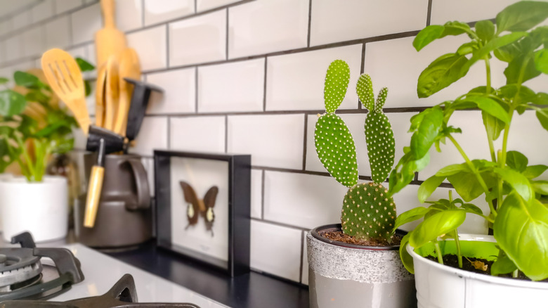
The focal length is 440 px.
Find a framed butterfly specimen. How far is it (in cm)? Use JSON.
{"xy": [204, 207], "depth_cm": 80.4}
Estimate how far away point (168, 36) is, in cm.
86.4
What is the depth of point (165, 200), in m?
0.847
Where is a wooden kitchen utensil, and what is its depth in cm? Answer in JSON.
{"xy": [126, 87], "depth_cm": 86.1}
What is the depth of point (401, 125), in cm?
58.7
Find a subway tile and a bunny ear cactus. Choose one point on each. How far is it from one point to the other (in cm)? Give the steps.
Subway tile: at (410, 66), depth ≈ 57.9 cm
Bunny ear cactus: at (343, 157), depth ≈ 52.7 cm
Difference across the image ≈ 15.3 cm
Depth difference = 57.9 - 52.7 = 5.2 cm
Straight-line distance = sqrt(difference across the image^2 + depth difference^2) = sqrt(15.3^2 + 5.2^2) = 16.2 cm
